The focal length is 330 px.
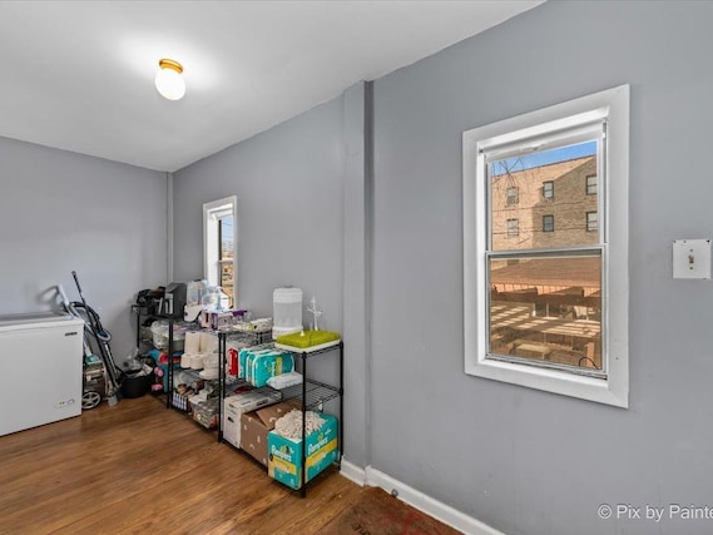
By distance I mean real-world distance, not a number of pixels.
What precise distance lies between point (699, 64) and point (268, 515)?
278cm

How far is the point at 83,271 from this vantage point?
3.45 m

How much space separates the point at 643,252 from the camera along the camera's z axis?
1.33 meters

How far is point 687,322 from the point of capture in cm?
127

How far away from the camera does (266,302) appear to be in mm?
2922

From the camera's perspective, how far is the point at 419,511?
1.89m

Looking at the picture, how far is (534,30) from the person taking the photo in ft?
5.17

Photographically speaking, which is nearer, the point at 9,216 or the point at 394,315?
the point at 394,315

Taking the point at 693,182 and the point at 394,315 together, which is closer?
the point at 693,182

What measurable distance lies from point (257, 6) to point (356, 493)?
8.82 ft

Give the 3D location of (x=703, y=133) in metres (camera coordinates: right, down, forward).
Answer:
(1.24, -0.48, 1.24)

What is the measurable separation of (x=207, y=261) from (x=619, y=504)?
3622mm

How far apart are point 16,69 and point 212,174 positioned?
1665 mm

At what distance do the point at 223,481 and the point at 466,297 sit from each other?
191 cm

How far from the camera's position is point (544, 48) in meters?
1.55

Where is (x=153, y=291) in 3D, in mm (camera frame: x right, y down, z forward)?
(-2299, 269, 3680)

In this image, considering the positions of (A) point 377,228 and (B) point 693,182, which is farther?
(A) point 377,228

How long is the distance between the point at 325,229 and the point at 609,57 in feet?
5.72

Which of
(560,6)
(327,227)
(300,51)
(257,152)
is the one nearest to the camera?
(560,6)

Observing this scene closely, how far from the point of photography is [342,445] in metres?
2.27

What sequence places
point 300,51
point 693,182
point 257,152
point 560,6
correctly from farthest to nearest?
point 257,152, point 300,51, point 560,6, point 693,182

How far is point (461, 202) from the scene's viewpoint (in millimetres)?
1803

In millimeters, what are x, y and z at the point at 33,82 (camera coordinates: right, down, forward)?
(-2114, -1211, 2094)
